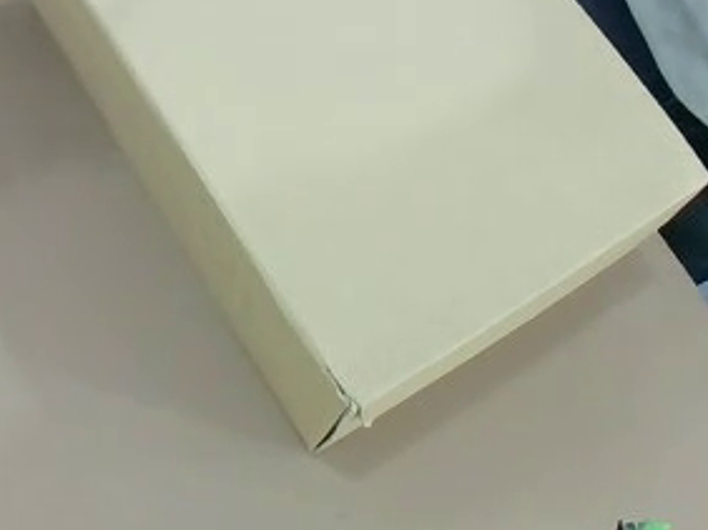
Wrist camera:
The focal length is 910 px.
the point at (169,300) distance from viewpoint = 48.2 cm
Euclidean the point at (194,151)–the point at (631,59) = 45.4 cm
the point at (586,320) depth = 51.8 cm
